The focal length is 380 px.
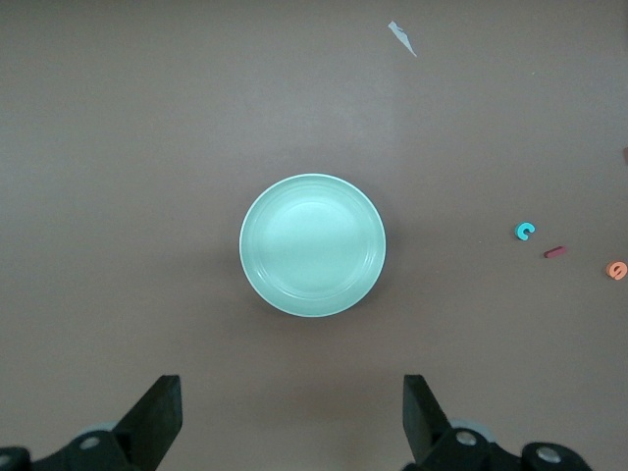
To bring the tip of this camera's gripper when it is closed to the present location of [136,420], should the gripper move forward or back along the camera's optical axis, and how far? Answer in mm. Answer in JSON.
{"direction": "back", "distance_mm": 48}

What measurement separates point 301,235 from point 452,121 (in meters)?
0.259

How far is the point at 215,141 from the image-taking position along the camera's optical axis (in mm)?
517

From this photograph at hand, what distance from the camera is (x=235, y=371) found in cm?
57.4

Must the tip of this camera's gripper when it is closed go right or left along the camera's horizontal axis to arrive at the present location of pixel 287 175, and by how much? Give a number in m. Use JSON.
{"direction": "left", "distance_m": 0.030}

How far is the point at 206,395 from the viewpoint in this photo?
581mm

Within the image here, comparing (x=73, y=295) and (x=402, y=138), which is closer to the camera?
(x=402, y=138)

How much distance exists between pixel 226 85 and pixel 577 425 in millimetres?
734

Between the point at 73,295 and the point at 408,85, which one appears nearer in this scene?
the point at 408,85

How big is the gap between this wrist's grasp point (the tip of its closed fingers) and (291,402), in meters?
0.461

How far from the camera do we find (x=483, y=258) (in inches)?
21.59

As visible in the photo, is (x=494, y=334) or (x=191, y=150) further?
(x=494, y=334)

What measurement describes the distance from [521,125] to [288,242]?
14.12 inches

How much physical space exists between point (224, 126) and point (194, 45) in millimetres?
108

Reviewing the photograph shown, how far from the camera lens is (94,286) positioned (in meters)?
0.549

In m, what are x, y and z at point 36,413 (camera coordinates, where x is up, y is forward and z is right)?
(-0.269, 0.583, -0.433)

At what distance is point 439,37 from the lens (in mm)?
497

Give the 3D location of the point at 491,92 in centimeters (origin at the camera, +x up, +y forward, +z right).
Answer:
(19.8, 50.9, 23.5)

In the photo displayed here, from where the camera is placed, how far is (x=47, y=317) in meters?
0.557

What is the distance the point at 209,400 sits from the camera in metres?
0.582

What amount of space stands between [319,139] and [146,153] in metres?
0.237

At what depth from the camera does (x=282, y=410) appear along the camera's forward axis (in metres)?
0.586

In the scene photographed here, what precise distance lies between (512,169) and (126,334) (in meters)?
0.607

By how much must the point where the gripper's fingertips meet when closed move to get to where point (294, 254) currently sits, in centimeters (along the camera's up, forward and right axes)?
(4.1, 37.7, -2.1)

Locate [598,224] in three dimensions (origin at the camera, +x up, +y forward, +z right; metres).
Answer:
(0.022, 0.541, 0.404)
